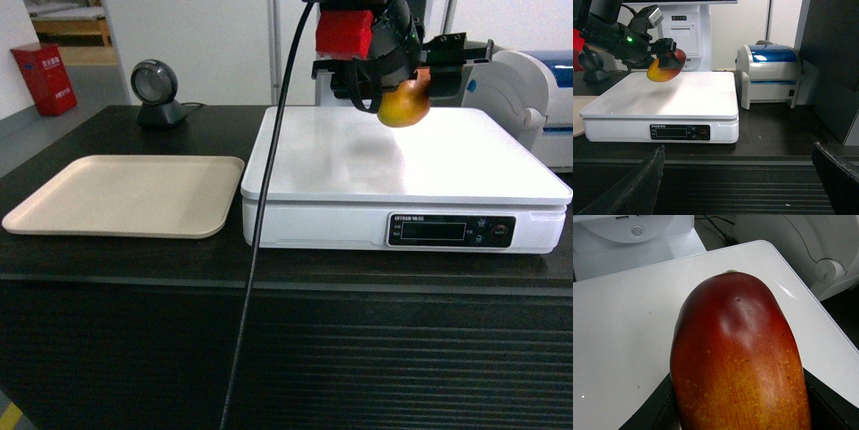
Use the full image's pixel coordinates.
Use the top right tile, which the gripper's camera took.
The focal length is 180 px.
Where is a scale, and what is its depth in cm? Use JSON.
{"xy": [671, 96], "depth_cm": 45.8}
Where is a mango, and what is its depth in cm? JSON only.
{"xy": [663, 71], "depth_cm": 38.6}
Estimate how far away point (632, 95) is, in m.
0.465
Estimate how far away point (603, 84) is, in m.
0.759
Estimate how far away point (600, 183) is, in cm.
44.9
